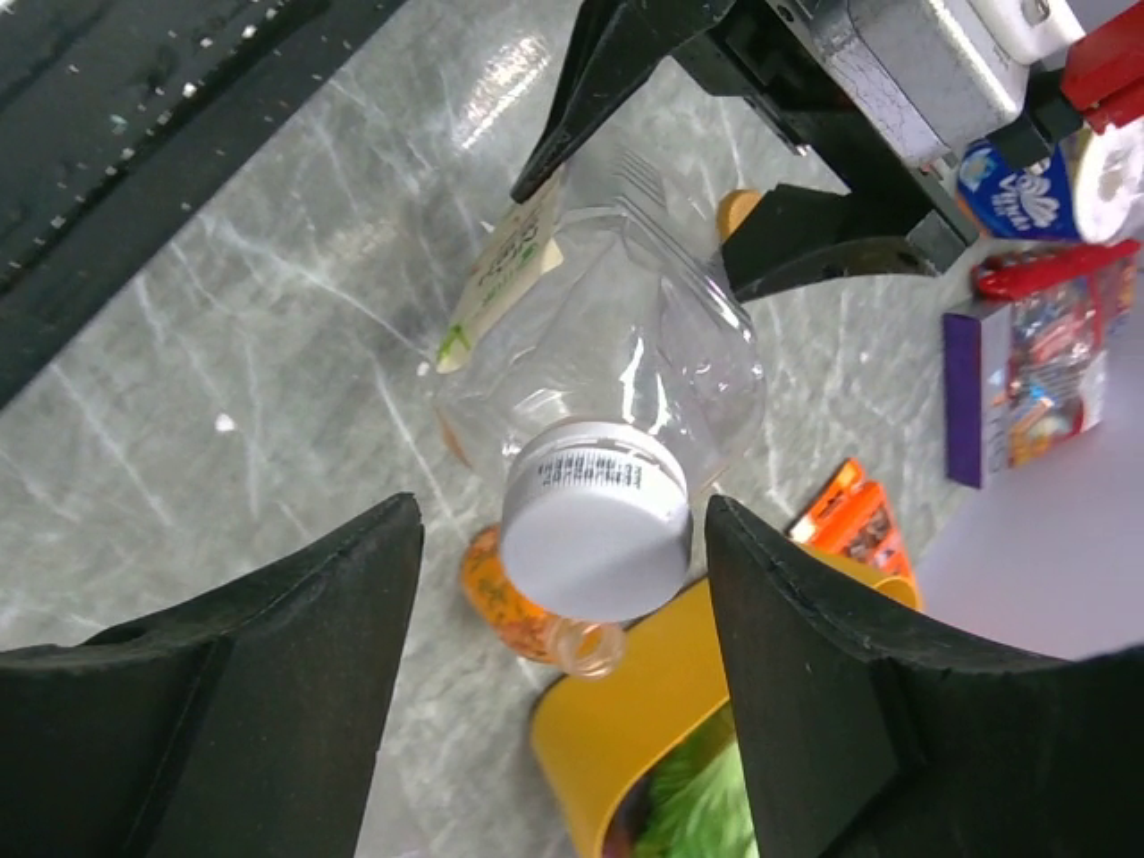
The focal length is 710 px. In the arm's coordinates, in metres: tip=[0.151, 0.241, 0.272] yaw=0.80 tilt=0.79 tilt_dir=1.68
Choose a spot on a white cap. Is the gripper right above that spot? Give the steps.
White cap: at (597, 513)
Where the gripper would land: (560, 512)
Offset right in the image ≈ 0.002 m
Offset up in the image ≈ 0.004 m
Image right, in the arm's axes = (cos(yaw), sin(yaw)) = (cos(0.80), sin(0.80)) = (0.697, 0.717)
Image up, in the arm's axes = (-sin(yaw), cos(yaw)) = (-0.717, 0.697)
Move = offset right × image right + offset up × image up = 0.002 × (0.697, 0.717) + 0.004 × (-0.717, 0.697) = (-0.001, 0.004) m
Goal = tip + move = (0.151, 0.241) + (-0.001, 0.004) = (0.150, 0.245) m
Distance to move = √((-0.001)² + 0.004²) = 0.004 m
Lined up (within 0.02 m)? 0.004 < 0.02, so yes
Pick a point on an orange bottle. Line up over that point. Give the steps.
Orange bottle: at (581, 647)
Where the gripper would land: (560, 512)
Offset right in the image ≈ 0.104 m
Offset up in the image ≈ -0.162 m
Image right, in the arm's axes = (cos(yaw), sin(yaw)) = (cos(0.80), sin(0.80)) = (0.697, 0.717)
Image up, in the arm's axes = (-sin(yaw), cos(yaw)) = (-0.717, 0.697)
Move = offset right × image right + offset up × image up = 0.104 × (0.697, 0.717) + (-0.162) × (-0.717, 0.697) = (0.189, -0.038) m
Goal = tip + move = (0.151, 0.241) + (0.189, -0.038) = (0.340, 0.203) m
Distance to move = √(0.189² + (-0.038)²) = 0.193 m
Lined up before moving (within 0.02 m)? 0.193 ≥ 0.02, so no
